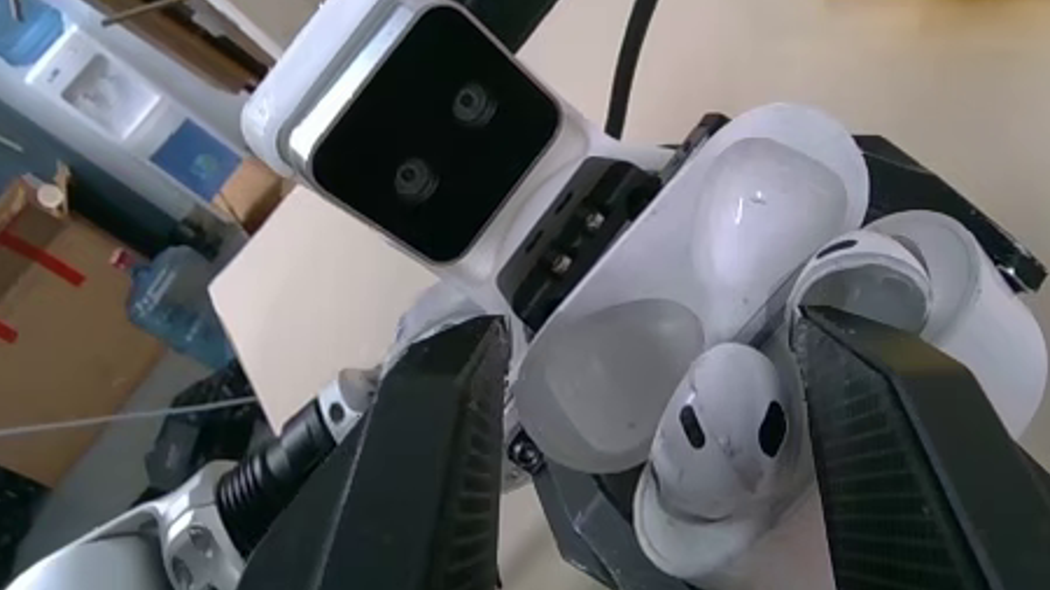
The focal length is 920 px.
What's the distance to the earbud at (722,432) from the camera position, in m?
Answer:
It's roughly 0.107 m from the lens.
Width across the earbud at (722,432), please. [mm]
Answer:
I'd estimate 15 mm.
